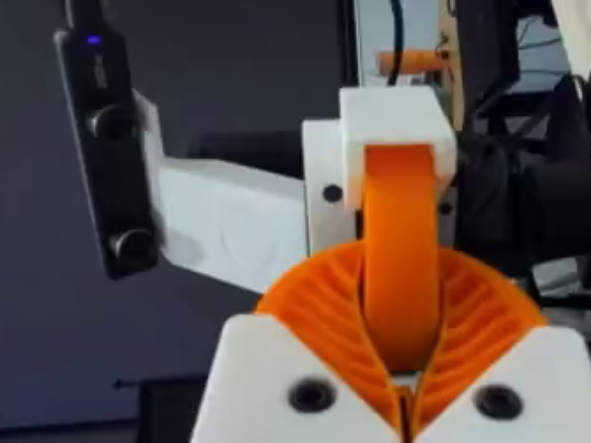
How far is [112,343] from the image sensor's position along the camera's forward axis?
1.95 metres

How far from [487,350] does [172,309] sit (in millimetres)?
1886

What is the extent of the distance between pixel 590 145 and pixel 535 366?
0.32m

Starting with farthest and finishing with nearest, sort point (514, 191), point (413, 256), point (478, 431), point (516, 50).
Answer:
point (516, 50)
point (514, 191)
point (413, 256)
point (478, 431)

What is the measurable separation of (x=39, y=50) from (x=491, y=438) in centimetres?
244.9

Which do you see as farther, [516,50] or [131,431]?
[131,431]

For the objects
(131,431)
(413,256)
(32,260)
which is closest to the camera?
(413,256)

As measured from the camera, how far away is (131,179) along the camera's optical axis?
1.080ft

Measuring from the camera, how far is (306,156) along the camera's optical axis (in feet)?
0.86

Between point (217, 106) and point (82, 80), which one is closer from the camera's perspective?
point (82, 80)

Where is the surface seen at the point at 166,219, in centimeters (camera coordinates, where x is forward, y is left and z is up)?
(33.2, 6.2, 0.1)

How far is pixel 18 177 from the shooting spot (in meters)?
2.15

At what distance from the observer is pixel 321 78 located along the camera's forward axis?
218.0cm

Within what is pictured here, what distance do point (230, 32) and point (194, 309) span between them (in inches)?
37.99

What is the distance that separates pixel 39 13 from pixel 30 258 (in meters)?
0.89

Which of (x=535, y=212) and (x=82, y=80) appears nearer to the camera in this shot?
(x=82, y=80)

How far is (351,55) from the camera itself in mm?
2146

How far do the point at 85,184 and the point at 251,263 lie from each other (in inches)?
3.65

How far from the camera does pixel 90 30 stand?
31.7 centimetres

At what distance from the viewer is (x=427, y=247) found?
6.18 inches

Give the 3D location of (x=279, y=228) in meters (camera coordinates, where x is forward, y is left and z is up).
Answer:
(0.292, 0.006, -0.003)

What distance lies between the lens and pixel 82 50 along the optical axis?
1.049 feet

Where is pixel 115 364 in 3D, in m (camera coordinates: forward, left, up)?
(1.931, 0.501, -0.405)
